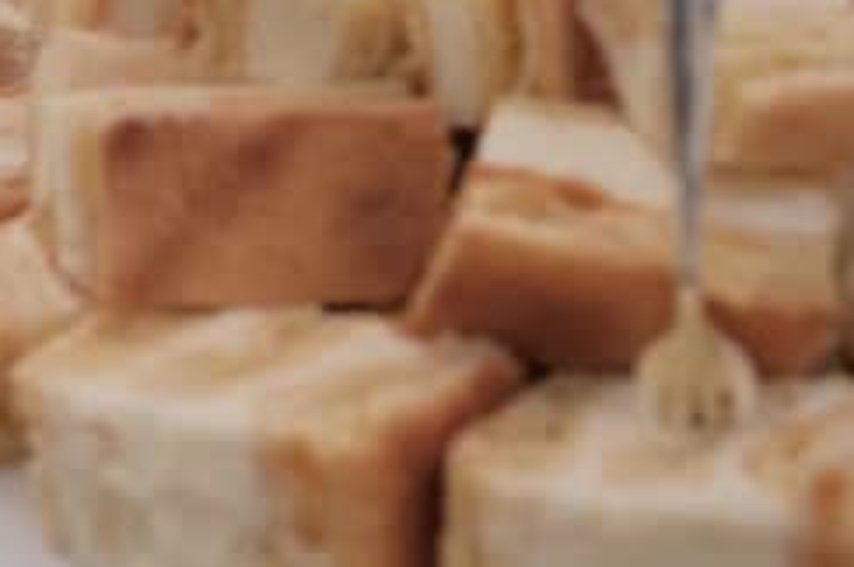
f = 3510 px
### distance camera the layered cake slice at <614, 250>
roughly 97.5cm

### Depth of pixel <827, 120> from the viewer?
roughly 97.5cm

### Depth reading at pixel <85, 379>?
roughly 100.1cm

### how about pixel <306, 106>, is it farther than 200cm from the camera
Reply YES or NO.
NO

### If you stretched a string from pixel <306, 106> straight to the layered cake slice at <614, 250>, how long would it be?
roughly 10.2cm

